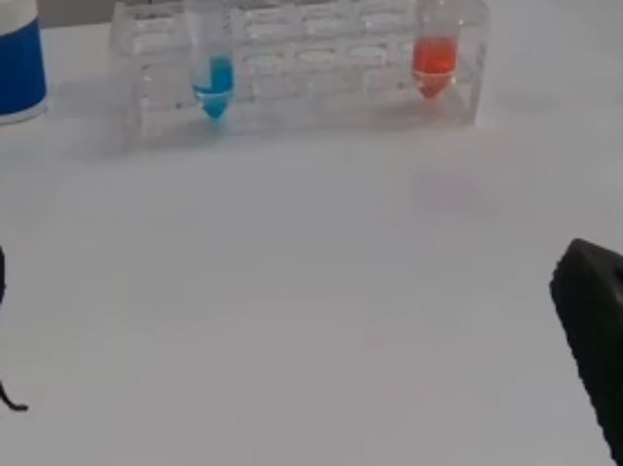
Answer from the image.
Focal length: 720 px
Prompt: What's the depth to the spot at pixel (x=219, y=14) (inches)?
Response: In camera coordinates, the spot at pixel (x=219, y=14) has a depth of 18.1 inches.

Prompt: Is the spot at pixel (x=380, y=212) out past 40 inches from the camera? Yes or no?
Response: no

Prompt: Verify: the spot at pixel (x=349, y=451) has smaller depth from the camera than the spot at pixel (x=396, y=56). Yes or no?
Response: yes

Prompt: Depth estimate for the spot at pixel (x=423, y=186), please. Give it in inches.
Response: The spot at pixel (x=423, y=186) has a depth from the camera of 17.7 inches.

Prompt: Please report the distance between the lens and the spot at pixel (x=516, y=353). Give it in inches.
Response: The camera's distance to the spot at pixel (x=516, y=353) comes out to 13.4 inches.

Prompt: How much distance separates the camera from the spot at pixel (x=278, y=384) (inches)?
Response: Relative to the camera, the spot at pixel (x=278, y=384) sits at a depth of 12.7 inches.

Prompt: How far is the spot at pixel (x=278, y=384) from the spot at pixel (x=516, y=353) (inches)?
Response: Measured point to point, the spot at pixel (x=278, y=384) and the spot at pixel (x=516, y=353) are 4.3 inches apart.

